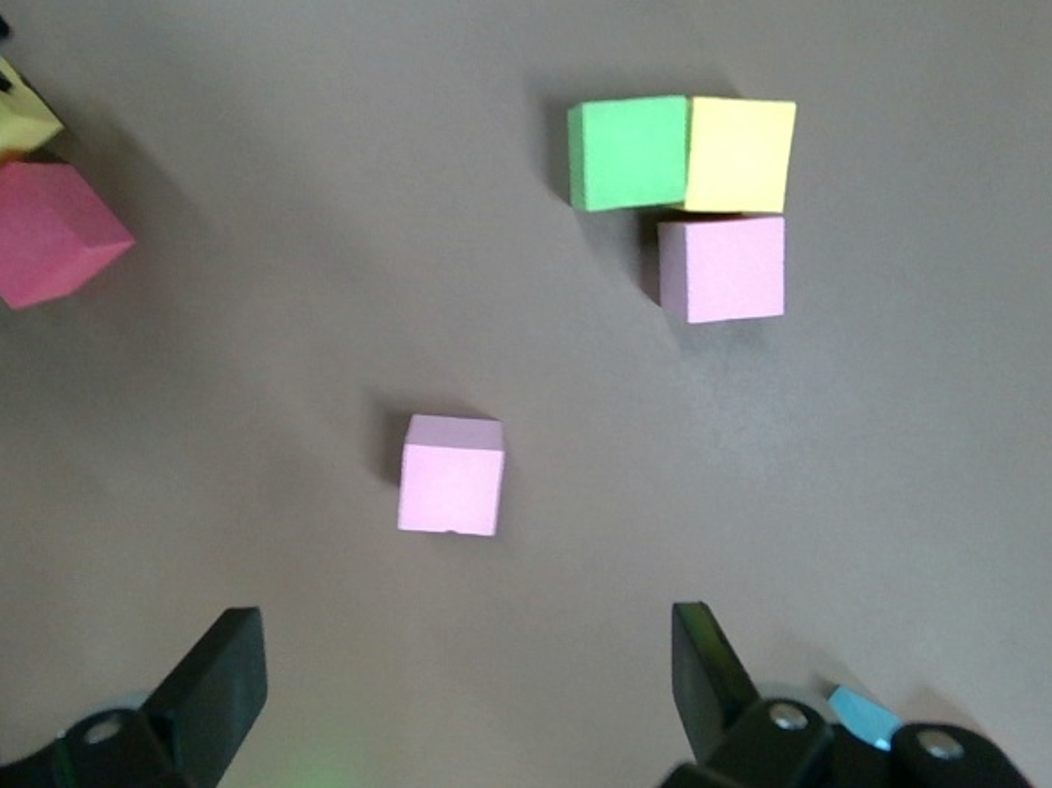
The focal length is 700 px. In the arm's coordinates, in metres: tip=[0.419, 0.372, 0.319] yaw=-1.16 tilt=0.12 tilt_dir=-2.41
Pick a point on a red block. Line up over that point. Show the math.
Red block: at (34, 233)
Where the gripper would land: (475, 339)
Offset right in the image ≈ -0.246 m
Offset up in the image ≈ 0.080 m
Image right, in the arm's axes = (cos(yaw), sin(yaw)) = (cos(-1.16), sin(-1.16)) = (0.399, -0.917)
Image up, in the arm's axes = (-sin(yaw), cos(yaw)) = (0.917, 0.399)
Move = offset right × image right + offset up × image up = -0.246 × (0.399, -0.917) + 0.080 × (0.917, 0.399) = (-0.025, 0.258) m
Target = tip + move = (0.419, 0.372) + (-0.025, 0.258) = (0.394, 0.630) m
Length of the move = √((-0.025)² + 0.258²) = 0.259 m
Lined up to begin with (within 0.02 m)? 0.259 ≥ 0.02, so no
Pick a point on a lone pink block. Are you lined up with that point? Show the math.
Lone pink block: at (450, 475)
Where the gripper would land: (475, 339)
Offset right in the image ≈ -0.018 m
Offset up in the image ≈ -0.075 m
Image right, in the arm's axes = (cos(yaw), sin(yaw)) = (cos(-1.16), sin(-1.16)) = (0.399, -0.917)
Image up, in the arm's axes = (-sin(yaw), cos(yaw)) = (0.917, 0.399)
Move = offset right × image right + offset up × image up = -0.018 × (0.399, -0.917) + (-0.075) × (0.917, 0.399) = (-0.076, -0.013) m
Target = tip + move = (0.419, 0.372) + (-0.076, -0.013) = (0.343, 0.359) m
Length of the move = √((-0.076)² + (-0.013)²) = 0.077 m
Lined up (within 0.02 m)? 0.077 ≥ 0.02, so no
